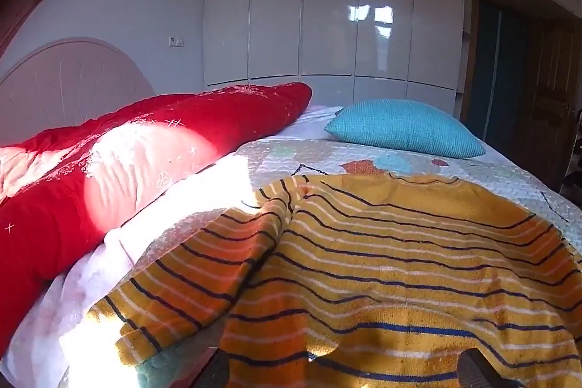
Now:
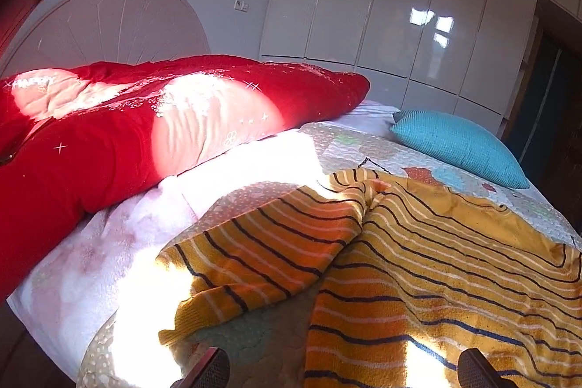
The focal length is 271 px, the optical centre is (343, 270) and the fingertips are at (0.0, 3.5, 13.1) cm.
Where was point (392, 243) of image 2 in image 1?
[313, 248]
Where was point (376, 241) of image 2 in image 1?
[291, 251]
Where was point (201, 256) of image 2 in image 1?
[129, 302]
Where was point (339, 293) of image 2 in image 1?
[248, 315]
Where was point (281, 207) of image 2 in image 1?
[204, 237]
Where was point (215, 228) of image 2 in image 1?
[140, 273]
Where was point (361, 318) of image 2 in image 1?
[268, 338]
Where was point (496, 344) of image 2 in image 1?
[438, 340]
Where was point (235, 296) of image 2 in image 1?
[149, 336]
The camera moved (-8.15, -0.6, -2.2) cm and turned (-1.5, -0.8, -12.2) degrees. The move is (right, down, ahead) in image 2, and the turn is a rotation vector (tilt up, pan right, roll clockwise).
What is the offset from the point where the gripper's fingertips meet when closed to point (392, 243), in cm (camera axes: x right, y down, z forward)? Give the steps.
Match in image 1: (313, 248)
Lens distortion: small
With the camera's turn undone = (313, 248) rotated by (1.5, 0.8, 12.2) degrees = (323, 235)
Shift in x = 323 - 392 = -69 px
Pixels from centre = 323 - 343 = -20 px
Depth = (focal length · move right - pixels from centre · move ahead) / shift = (271 · (-8.15) - (-20) · (-2.2)) / (-69) = (-2208.65 - 44) / (-69) = -2252.65 / (-69) = 32.6 cm
Right of the camera = (x - centre x) · depth / focal length = (392 - 343) · 32.6 / 271 = 5.9 cm
Down from the camera = (y - centre y) · depth / focal length = (243 - 270) · 32.6 / 271 = -3.2 cm
From the fingertips = (right, down, depth) - fingertips = (5.9, -3.2, 32.6) - (0.0, 3.5, 13.1) = (5.9, -6.7, 19.5) cm
Between the fingers? no
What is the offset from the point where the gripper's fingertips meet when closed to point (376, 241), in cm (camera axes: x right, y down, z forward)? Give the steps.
Match in image 1: (291, 251)
Lens distortion: small
With the camera's turn undone = (291, 251) rotated by (1.5, 0.8, 12.2) degrees = (301, 234)
Shift in x = 301 - 376 = -75 px
Pixels from centre = 301 - 343 = -42 px
Depth = (focal length · move right - pixels from centre · move ahead) / shift = (271 · (-8.15) - (-42) · (-2.2)) / (-75) = (-2208.65 - 92.4) / (-75) = -2301.05 / (-75) = 30.7 cm
Right of the camera = (x - centre x) · depth / focal length = (376 - 343) · 30.7 / 271 = 3.7 cm
Down from the camera = (y - centre y) · depth / focal length = (241 - 270) · 30.7 / 271 = -3.3 cm
From the fingertips = (right, down, depth) - fingertips = (3.7, -3.3, 30.7) - (0.0, 3.5, 13.1) = (3.7, -6.8, 17.6) cm
Between the fingers? no
